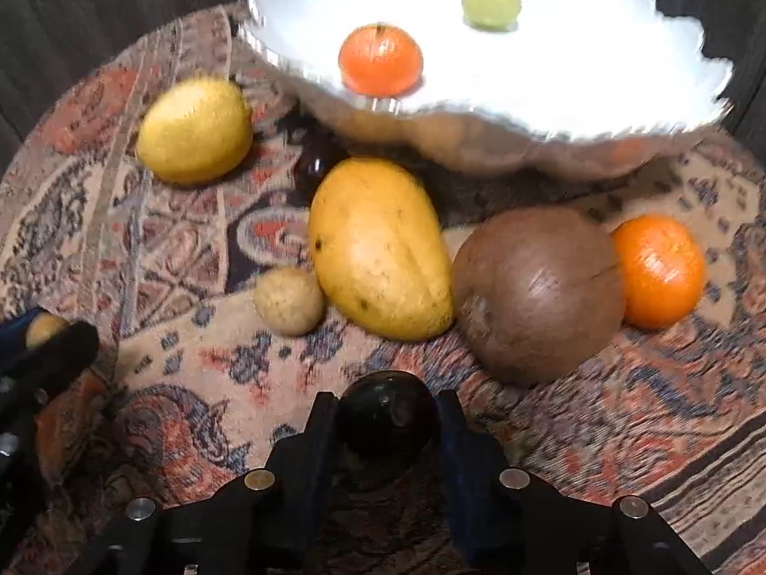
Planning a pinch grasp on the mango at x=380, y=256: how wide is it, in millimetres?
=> Approximately 47 millimetres.
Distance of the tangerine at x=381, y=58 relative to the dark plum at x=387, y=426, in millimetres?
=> My estimate is 179 millimetres.
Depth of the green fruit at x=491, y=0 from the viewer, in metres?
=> Its depth is about 0.223 metres.
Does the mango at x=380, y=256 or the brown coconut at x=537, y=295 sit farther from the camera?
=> I think the mango.
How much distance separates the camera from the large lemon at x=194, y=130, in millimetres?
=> Approximately 163 millimetres.
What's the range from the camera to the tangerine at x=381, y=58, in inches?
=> That's 7.3 inches.
